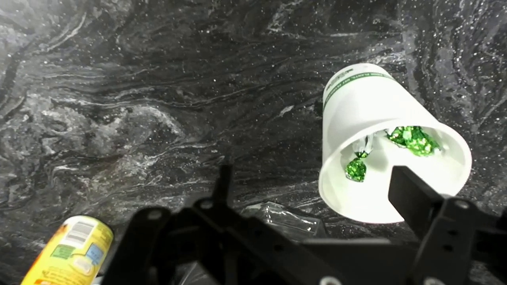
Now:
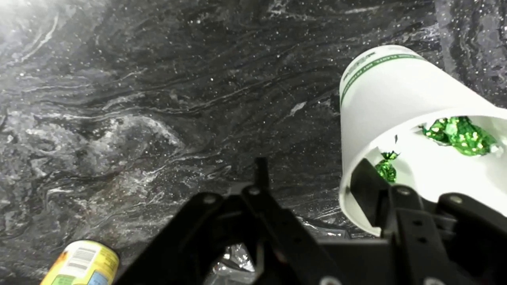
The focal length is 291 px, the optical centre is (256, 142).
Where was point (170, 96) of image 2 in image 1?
[176, 91]
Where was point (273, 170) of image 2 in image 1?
[261, 162]
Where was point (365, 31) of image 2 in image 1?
[346, 52]
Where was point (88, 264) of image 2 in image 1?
[86, 236]
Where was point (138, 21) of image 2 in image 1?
[156, 26]
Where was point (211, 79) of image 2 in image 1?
[214, 80]
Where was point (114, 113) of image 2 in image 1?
[125, 102]
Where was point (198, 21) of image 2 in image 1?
[207, 31]
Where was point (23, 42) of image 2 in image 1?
[51, 35]
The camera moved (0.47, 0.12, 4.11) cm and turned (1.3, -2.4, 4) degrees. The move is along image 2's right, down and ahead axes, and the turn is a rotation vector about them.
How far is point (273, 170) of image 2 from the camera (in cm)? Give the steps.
Match in image 1: (261, 162)
Lens distortion: small
With the camera's turn undone = (261, 162) rotated by (-1.3, 2.4, -4) degrees = (275, 168)
Disparity in x = 275 - 273 = 2 px, too small to triangulate
Estimated depth ≈ 29.9 cm
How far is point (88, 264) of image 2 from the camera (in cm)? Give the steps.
Match in image 1: (86, 236)
Lens distortion: small
With the camera's turn undone = (86, 236) rotated by (-1.3, 2.4, -4) degrees = (108, 252)
Disparity in x = 108 - 88 = 20 px
Pixels from centre = 108 - 256 = -148 px
Depth = (focal length × move right - pixels from centre × move ahead) / disparity = (291 × 0.47 - (-148) × 4.11) / 20 = (136.77 - (-608.28)) / 20 = 745.05 / 20 = 37.3 cm
